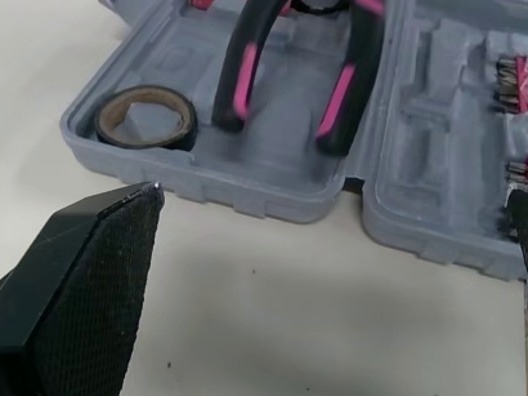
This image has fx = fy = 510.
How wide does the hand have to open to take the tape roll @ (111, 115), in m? 0.044 metres
